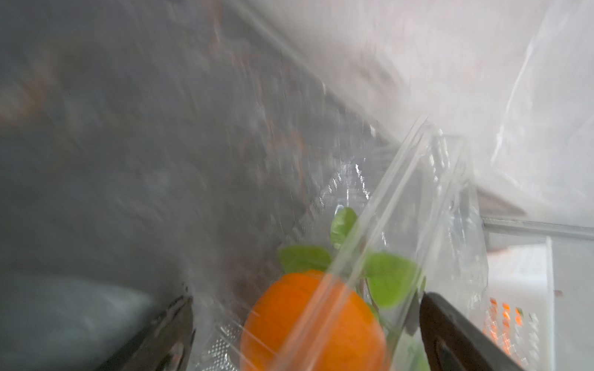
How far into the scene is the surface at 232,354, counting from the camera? about 4.6 inches
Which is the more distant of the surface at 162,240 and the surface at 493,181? the surface at 493,181
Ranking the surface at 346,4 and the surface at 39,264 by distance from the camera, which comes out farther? the surface at 346,4
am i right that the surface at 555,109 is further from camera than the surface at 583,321 no
